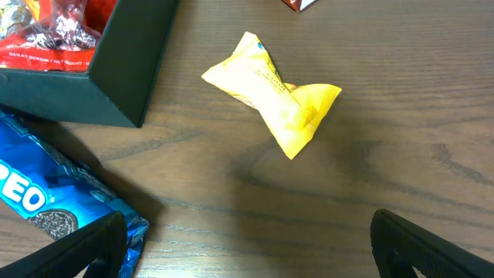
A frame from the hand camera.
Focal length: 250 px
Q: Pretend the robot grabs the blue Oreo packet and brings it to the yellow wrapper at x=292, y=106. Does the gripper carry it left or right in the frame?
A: Right.
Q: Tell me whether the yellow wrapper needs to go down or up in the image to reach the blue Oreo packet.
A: Down.
